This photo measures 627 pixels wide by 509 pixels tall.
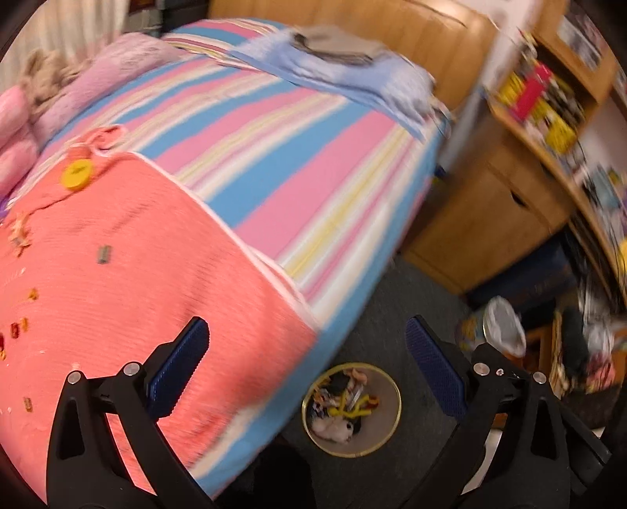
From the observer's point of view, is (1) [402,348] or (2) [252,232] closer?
(2) [252,232]

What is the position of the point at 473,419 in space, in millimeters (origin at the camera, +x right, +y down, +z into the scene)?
(45, 46, 43)

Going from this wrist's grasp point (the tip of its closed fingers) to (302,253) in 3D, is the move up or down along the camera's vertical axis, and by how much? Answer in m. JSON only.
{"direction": "up", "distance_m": 0.033}

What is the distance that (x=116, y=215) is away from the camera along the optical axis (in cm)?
28.3

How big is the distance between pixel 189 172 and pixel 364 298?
0.338 m

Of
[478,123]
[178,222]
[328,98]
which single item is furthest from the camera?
[478,123]

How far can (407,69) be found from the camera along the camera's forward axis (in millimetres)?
541

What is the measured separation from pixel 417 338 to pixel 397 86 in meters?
0.654

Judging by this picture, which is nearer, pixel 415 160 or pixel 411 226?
pixel 415 160

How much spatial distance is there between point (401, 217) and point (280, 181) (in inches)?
8.85

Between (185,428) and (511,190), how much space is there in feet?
2.802

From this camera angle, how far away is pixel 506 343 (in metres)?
0.598

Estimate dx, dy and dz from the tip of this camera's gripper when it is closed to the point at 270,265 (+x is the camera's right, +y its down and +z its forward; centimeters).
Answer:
(-4.4, -1.9, 14.2)

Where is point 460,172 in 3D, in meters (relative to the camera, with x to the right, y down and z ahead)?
(0.563, -0.300, 0.748)

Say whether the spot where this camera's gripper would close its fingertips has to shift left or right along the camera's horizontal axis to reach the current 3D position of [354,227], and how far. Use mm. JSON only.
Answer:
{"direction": "right", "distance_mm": 62}

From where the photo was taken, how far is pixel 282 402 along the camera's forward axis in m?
0.240

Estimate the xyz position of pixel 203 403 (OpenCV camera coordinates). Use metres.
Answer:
(-0.103, 0.147, 0.184)

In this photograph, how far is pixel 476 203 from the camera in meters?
0.611

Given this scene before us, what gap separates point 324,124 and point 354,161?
131mm

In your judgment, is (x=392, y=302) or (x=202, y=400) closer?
(x=202, y=400)

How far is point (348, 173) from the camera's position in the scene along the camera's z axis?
1.256 ft

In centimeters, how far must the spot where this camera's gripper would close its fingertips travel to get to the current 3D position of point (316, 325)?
14.0

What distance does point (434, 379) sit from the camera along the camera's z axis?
0.078m

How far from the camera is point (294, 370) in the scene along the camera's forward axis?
247 mm

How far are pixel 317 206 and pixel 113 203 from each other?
0.332m

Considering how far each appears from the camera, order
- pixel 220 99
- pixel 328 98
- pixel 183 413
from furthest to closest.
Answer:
pixel 328 98
pixel 220 99
pixel 183 413

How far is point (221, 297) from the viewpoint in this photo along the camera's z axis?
24.1 cm
